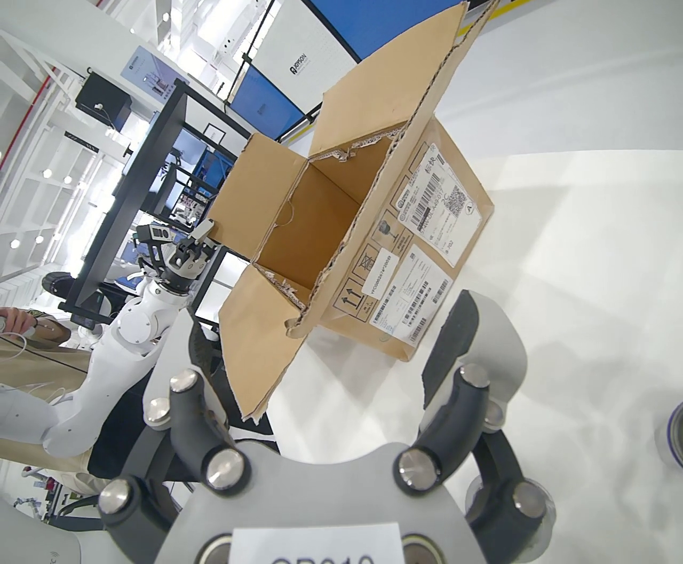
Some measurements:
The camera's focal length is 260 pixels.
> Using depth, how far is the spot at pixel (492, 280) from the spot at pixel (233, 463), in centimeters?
Somewhere around 31.7 cm.
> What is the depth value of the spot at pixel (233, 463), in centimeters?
Estimated at 5.5 cm.
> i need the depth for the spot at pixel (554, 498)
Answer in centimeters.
Its depth is about 18.5 cm.
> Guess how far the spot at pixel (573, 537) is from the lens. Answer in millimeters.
Roughly 165 mm from the viewpoint.
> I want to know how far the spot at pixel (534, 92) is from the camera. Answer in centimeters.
108.9 cm or so.
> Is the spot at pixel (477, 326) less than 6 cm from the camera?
no
